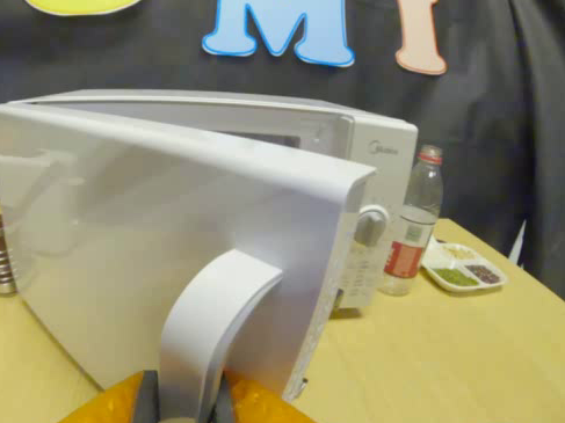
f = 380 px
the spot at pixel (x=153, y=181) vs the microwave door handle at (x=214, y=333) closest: microwave door handle at (x=214, y=333)
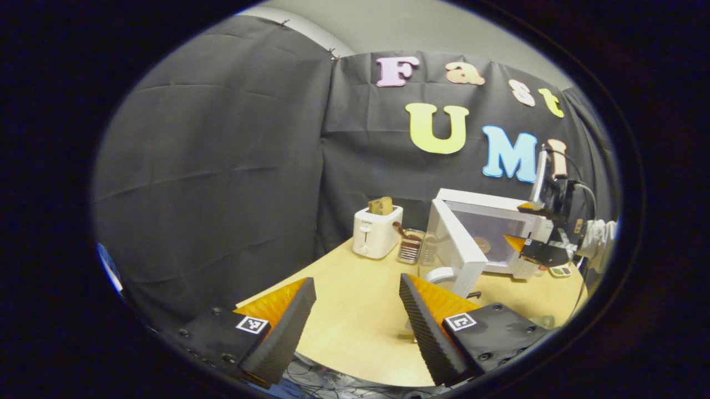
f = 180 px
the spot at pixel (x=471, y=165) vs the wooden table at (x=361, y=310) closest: wooden table at (x=361, y=310)
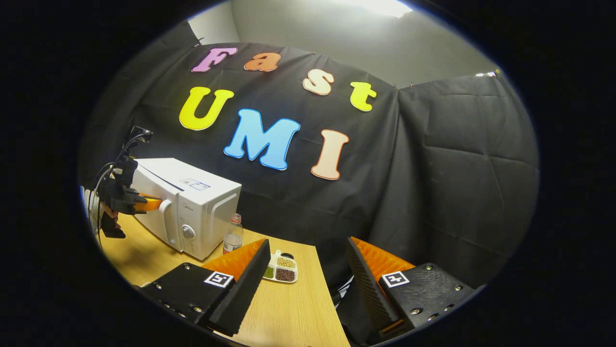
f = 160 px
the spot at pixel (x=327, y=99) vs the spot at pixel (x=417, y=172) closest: spot at pixel (x=417, y=172)
